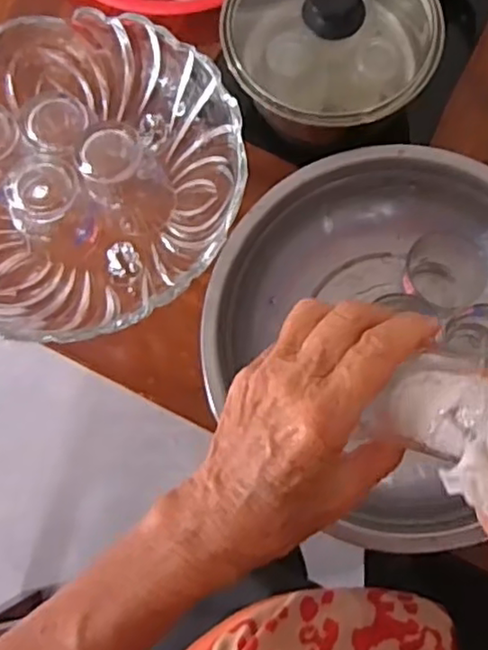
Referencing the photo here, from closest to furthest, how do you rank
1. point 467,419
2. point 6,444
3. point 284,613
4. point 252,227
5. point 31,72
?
1. point 467,419
2. point 284,613
3. point 252,227
4. point 31,72
5. point 6,444

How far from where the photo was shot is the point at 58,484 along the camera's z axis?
3.985 feet

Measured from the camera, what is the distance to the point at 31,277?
0.487m

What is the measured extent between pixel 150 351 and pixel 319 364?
0.939 feet

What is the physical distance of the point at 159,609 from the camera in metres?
0.291

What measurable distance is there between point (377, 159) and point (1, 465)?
1020 mm

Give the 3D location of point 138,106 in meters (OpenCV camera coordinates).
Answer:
(-0.083, -0.172, 0.503)

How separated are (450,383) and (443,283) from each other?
230 millimetres

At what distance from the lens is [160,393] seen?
1.690 ft

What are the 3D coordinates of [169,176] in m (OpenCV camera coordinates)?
(-0.056, -0.113, 0.492)

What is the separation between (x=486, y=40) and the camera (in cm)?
53.2

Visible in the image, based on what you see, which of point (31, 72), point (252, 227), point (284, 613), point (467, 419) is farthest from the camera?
point (31, 72)

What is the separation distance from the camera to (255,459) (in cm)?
29.2

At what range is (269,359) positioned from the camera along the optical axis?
0.311 metres

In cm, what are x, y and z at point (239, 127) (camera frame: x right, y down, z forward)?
(-0.4, -13.5, 43.0)

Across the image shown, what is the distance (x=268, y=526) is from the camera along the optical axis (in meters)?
0.287

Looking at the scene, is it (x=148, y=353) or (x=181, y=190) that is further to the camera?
(x=148, y=353)

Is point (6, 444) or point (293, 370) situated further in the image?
point (6, 444)

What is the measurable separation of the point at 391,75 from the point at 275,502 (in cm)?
31.5

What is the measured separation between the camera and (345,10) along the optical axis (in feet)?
1.368

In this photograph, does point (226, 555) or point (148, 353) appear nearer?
point (226, 555)

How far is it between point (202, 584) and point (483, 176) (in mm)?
317

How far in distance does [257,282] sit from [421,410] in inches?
8.19
